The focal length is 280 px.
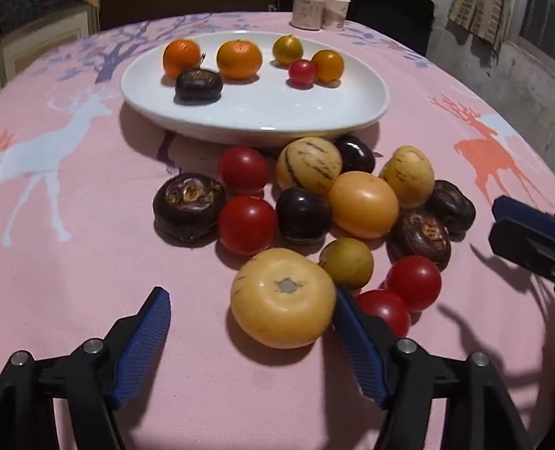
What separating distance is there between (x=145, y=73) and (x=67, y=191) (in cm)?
15.5

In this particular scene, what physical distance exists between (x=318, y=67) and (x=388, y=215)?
195 mm

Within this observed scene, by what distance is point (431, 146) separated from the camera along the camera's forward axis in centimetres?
24.4

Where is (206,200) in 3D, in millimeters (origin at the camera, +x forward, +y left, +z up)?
(140, 36, 13)

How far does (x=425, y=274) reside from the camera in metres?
0.119

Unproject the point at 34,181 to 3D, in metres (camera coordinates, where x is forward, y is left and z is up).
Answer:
(0.152, 0.189, 0.034)

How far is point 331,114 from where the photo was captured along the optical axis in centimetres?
23.3

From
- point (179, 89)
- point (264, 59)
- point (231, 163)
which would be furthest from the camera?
point (264, 59)

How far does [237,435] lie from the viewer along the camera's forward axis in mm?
88

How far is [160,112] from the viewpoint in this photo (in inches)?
6.22

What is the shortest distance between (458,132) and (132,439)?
406 mm

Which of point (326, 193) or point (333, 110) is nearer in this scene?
point (326, 193)

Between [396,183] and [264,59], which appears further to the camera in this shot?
[264,59]

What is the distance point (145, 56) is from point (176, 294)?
0.853ft

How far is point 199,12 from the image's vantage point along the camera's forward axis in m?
0.991

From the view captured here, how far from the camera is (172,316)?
0.387ft

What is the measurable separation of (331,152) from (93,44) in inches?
22.55

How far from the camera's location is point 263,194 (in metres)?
0.173

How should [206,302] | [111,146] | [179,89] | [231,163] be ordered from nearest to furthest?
1. [206,302]
2. [231,163]
3. [111,146]
4. [179,89]

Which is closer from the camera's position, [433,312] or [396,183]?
[433,312]

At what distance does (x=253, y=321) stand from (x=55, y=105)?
1.064 feet

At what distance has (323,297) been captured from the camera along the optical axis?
10.6cm

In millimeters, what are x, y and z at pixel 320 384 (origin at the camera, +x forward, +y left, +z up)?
(107, -21, -71)
